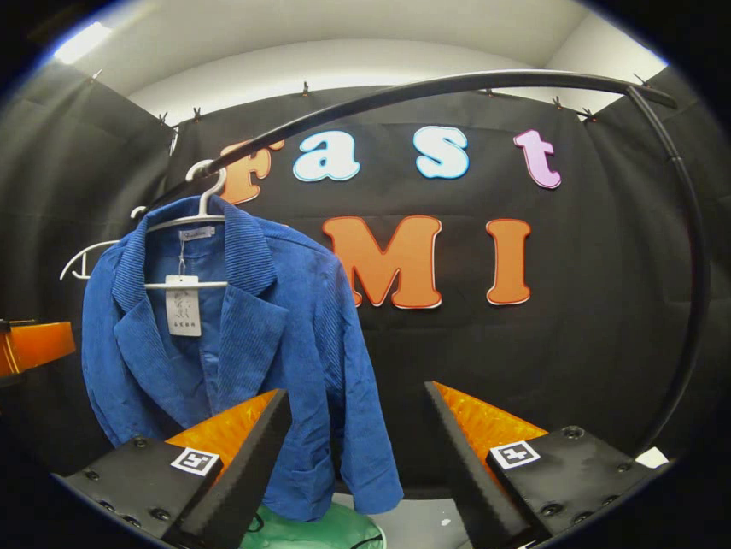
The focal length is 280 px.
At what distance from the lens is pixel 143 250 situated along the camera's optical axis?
28.5 cm

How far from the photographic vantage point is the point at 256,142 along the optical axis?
0.909 ft

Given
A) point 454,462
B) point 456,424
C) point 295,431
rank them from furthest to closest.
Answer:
point 295,431
point 456,424
point 454,462

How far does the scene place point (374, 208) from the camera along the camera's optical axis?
2.953 feet

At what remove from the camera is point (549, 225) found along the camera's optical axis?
825 mm

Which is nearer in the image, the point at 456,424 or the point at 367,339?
the point at 456,424

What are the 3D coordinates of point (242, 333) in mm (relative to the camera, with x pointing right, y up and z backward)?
(-158, -88, -322)

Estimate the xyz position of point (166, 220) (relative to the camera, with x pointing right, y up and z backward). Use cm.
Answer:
(-29.1, 9.1, -31.9)

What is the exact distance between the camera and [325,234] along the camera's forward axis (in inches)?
35.87

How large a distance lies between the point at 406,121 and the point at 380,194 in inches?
15.31

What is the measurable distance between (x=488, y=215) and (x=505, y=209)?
0.241 feet

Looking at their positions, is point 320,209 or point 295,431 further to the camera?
point 320,209

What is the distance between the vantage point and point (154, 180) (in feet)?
3.123

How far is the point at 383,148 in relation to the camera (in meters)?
0.918

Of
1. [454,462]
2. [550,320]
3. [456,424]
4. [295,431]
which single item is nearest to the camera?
[454,462]

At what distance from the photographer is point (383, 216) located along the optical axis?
0.894m

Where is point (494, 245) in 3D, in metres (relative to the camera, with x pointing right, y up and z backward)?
(0.438, 0.108, -0.849)

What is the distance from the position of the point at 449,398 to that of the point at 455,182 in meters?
0.911

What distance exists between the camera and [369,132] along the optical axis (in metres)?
0.931

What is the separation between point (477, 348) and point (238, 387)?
767 millimetres

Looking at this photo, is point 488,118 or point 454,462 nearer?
point 454,462

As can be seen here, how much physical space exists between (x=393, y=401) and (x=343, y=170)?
0.954 metres

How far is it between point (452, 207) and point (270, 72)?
1243mm
